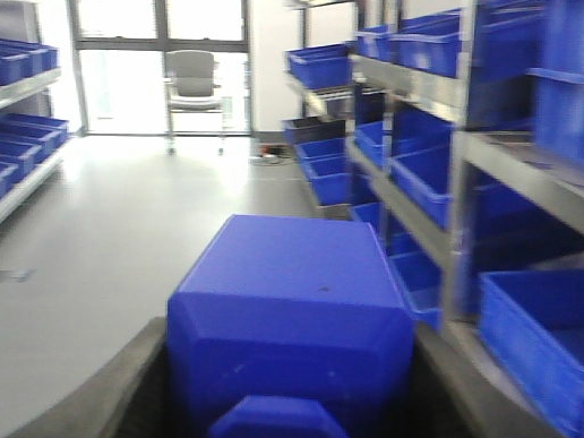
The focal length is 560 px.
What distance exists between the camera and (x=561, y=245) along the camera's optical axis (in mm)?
1602

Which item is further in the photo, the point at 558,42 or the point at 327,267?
the point at 558,42

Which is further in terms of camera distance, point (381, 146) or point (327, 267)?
point (381, 146)

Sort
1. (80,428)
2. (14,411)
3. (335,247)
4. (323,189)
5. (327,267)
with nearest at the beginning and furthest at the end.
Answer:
1. (80,428)
2. (327,267)
3. (335,247)
4. (14,411)
5. (323,189)

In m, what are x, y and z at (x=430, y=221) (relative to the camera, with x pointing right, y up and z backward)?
(0.422, -0.007, -1.704)

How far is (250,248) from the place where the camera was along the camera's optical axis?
139 mm

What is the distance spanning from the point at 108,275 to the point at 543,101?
7.005 ft

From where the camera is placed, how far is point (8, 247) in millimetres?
2985

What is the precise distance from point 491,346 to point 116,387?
4.647ft

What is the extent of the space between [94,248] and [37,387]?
48.14 inches

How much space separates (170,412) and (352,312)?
1.56 inches

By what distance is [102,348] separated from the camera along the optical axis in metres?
2.085

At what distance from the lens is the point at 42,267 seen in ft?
9.016

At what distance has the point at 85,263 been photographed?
9.231ft

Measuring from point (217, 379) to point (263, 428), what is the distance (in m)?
0.012

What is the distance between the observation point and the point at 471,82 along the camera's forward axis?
1.331 metres

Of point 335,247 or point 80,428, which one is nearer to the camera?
point 80,428

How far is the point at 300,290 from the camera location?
4.33 inches

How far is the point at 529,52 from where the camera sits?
52.36 inches

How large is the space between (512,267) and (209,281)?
63.34 inches

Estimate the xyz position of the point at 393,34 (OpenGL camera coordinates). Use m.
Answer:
(0.339, 0.619, -1.885)

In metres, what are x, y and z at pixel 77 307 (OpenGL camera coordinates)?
(-0.910, -0.376, -2.383)

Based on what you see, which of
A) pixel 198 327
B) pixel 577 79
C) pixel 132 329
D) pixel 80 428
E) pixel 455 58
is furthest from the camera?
pixel 132 329
